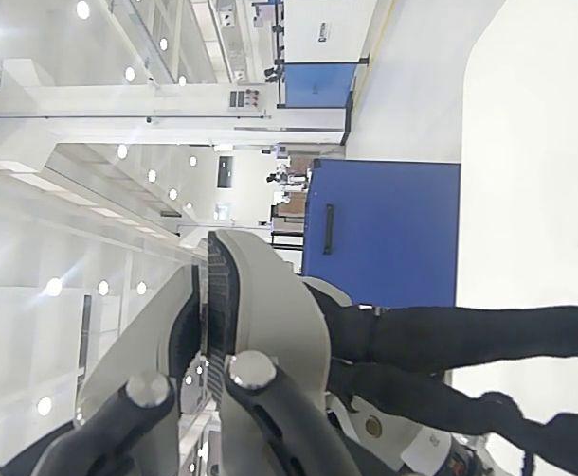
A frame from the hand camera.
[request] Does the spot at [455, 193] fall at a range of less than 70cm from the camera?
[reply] No
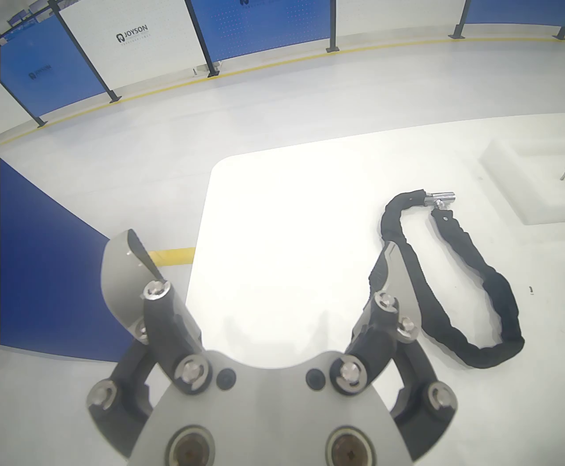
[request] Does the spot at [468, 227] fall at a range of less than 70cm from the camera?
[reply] Yes
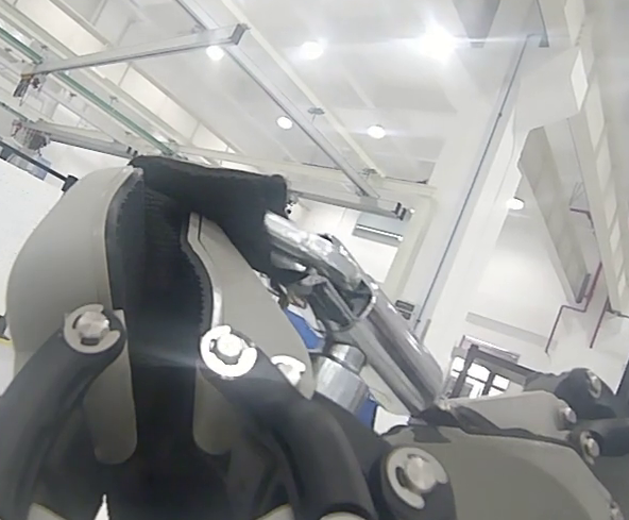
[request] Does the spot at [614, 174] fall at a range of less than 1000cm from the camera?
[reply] Yes
